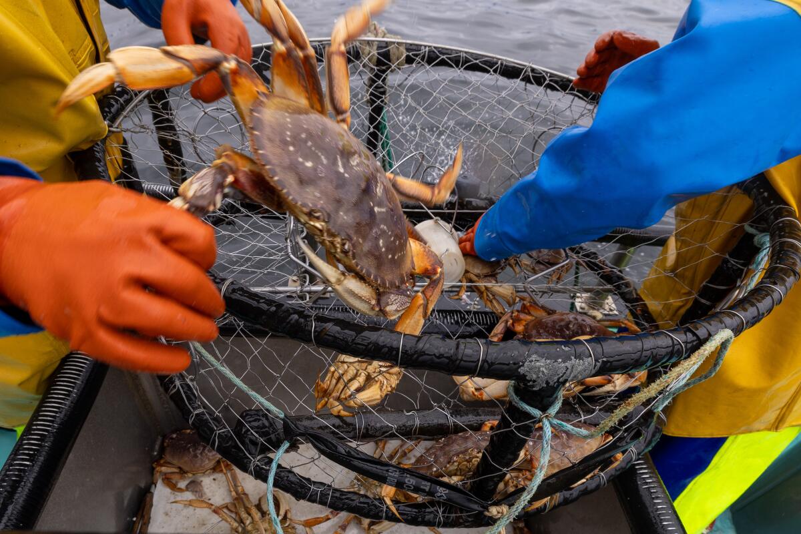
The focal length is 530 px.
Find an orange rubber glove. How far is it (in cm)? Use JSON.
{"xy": [611, 57], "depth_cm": 72.2}
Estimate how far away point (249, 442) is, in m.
0.521
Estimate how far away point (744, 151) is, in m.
0.415
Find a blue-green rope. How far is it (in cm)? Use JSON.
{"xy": [386, 143], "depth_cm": 97.6}
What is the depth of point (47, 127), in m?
0.513
